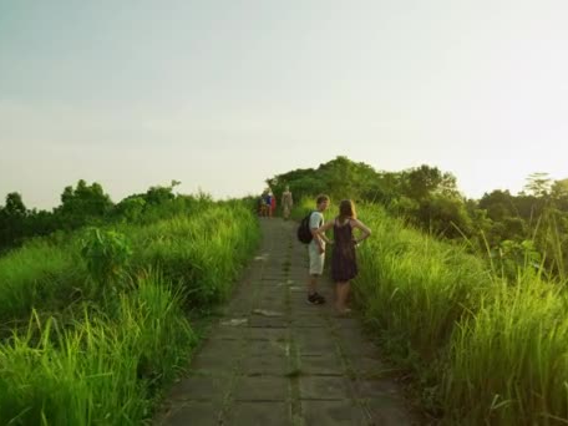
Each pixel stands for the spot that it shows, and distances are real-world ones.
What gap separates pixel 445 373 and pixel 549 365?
94 cm

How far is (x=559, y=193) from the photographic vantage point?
1175 inches

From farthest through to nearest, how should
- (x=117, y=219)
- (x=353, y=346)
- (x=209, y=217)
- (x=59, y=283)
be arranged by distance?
(x=117, y=219) → (x=209, y=217) → (x=59, y=283) → (x=353, y=346)

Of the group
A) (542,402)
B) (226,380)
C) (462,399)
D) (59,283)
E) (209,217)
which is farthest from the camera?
(209,217)

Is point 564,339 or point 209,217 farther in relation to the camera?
point 209,217

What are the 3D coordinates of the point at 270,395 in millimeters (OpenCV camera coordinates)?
(-108, 1529, 3621)

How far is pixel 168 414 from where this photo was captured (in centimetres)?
334

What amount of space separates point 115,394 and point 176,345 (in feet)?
5.00

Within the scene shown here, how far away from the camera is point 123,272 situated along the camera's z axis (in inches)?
210

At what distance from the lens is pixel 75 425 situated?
7.83 ft

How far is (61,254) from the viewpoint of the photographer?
861 cm

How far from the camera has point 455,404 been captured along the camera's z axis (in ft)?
10.0

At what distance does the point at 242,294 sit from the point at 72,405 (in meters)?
4.70

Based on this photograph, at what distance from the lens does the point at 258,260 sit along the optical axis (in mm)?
9988

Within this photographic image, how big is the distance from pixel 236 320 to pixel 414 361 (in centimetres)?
253

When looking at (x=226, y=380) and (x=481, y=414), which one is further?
(x=226, y=380)

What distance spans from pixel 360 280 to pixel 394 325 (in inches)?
72.3

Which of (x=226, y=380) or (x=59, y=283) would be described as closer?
(x=226, y=380)

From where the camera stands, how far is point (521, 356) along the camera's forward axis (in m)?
2.63

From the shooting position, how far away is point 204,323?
18.3ft

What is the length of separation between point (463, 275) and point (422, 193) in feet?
104

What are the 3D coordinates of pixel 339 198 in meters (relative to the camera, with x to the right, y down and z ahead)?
(2.49, -0.64, 19.32)

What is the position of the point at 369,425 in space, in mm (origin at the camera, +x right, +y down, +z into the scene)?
(627, 1557, 3157)
